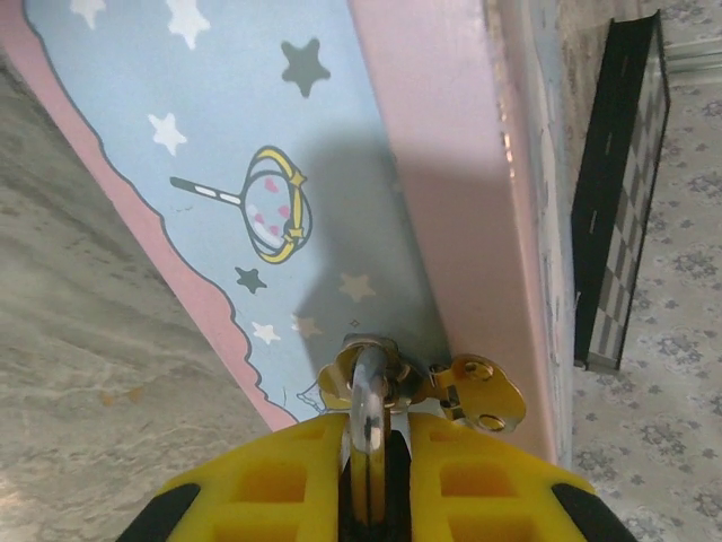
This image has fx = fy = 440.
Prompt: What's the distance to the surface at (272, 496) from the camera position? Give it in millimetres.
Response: 71 millimetres.

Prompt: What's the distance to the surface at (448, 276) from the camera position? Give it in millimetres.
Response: 68 millimetres.

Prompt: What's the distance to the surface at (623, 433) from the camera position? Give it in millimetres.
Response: 572 millimetres.

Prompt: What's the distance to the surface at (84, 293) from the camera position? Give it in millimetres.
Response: 114 millimetres.

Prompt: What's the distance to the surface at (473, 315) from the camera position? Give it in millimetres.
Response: 72 millimetres.

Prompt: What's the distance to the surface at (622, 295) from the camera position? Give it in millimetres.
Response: 487 millimetres.

